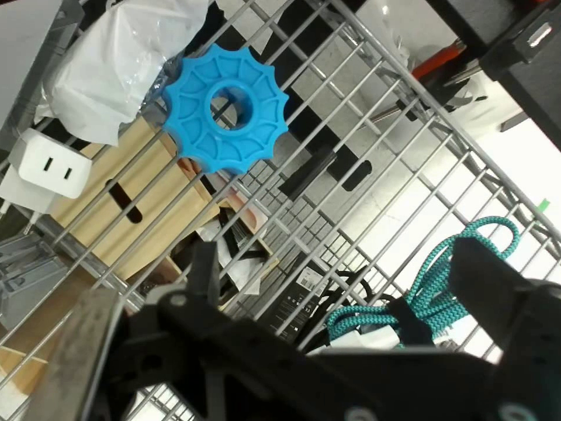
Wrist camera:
The physical width of the white plug adapter comes out to 3.0 centimeters.
In this image, the depth of the white plug adapter is roughly 26.2 centimeters.
